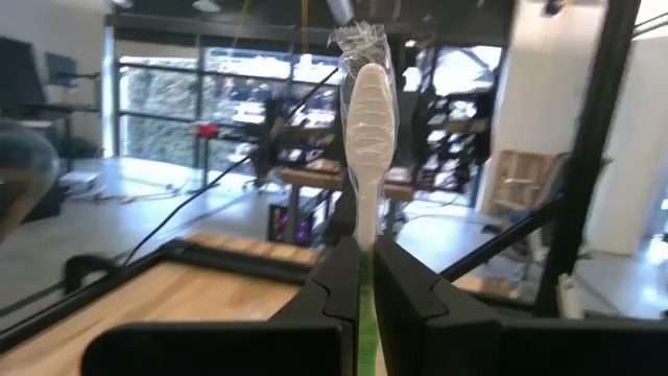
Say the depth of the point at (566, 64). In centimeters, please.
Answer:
352.6 cm
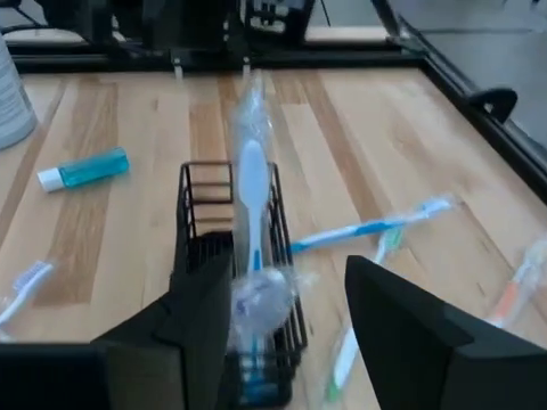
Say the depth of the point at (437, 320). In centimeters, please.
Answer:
6.7 cm
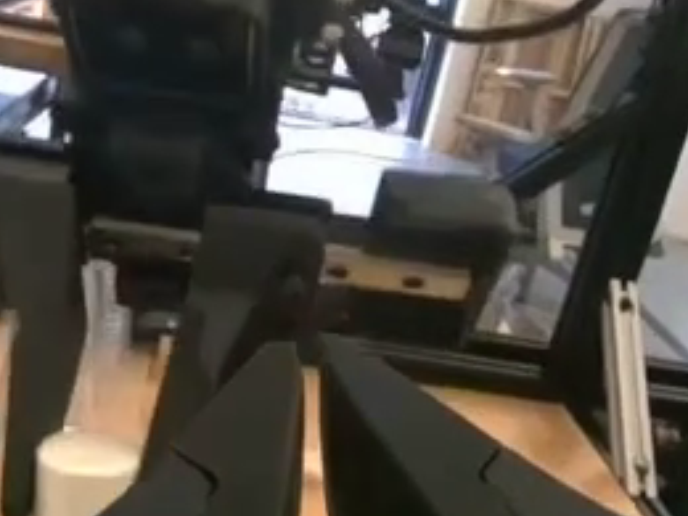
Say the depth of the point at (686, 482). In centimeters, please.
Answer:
71.1 cm
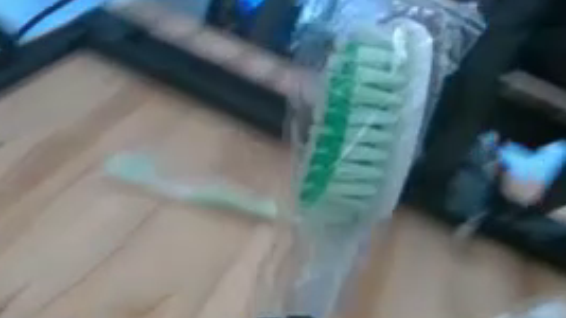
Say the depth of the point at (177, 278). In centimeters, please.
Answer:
45.9 cm
